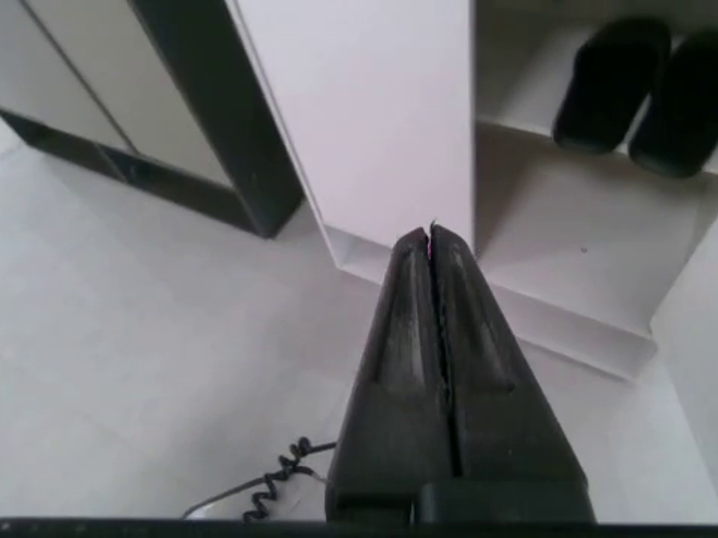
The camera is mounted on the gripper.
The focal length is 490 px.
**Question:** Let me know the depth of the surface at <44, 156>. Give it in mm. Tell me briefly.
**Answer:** The depth of the surface at <44, 156> is 1397 mm.

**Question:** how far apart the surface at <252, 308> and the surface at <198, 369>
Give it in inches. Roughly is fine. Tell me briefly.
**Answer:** The 3D distance between the surface at <252, 308> and the surface at <198, 369> comes to 6 in.

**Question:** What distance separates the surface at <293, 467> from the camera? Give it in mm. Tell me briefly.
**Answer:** In camera coordinates, the surface at <293, 467> has a depth of 812 mm.

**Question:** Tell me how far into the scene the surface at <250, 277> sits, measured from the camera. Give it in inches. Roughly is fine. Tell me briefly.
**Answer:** The distance from the camera to the surface at <250, 277> is 41 in.

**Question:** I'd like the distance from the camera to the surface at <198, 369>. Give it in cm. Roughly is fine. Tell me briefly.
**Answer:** From the lens, the surface at <198, 369> is about 95 cm away.

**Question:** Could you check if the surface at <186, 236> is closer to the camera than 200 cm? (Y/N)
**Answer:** Y

